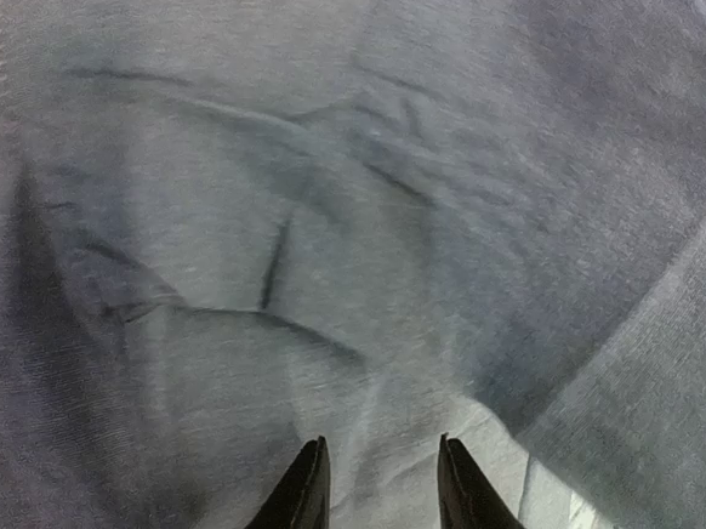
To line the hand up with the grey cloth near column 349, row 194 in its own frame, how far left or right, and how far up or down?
Left 1 centimetre, up 5 centimetres.
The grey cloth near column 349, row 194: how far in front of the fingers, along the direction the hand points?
5 centimetres.
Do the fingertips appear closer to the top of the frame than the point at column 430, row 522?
Yes.
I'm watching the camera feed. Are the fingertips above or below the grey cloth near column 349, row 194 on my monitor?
In the picture, the fingertips are below the grey cloth near column 349, row 194.
